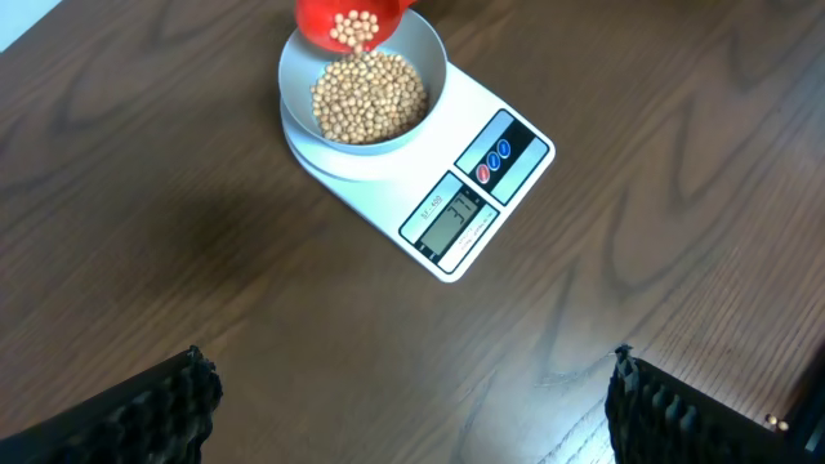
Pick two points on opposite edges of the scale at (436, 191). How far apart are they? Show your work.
Real size ≈ 15.3 cm
Opposite edges: (354, 209), (465, 73)
Size in the image = √((465 - 354)² + (209 - 73)²) = 176 px
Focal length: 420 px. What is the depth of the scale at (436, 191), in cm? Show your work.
Distance = focal length · real size / size in the image = 420 · 15.3 / 176 = 36.5 cm
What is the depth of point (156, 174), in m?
0.367
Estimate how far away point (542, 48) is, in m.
0.398
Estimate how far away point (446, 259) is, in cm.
33.4
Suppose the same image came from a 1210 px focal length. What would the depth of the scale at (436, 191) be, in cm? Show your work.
Distance = focal length · real size / size in the image = 1210 · 15.3 / 176 = 105.2 cm
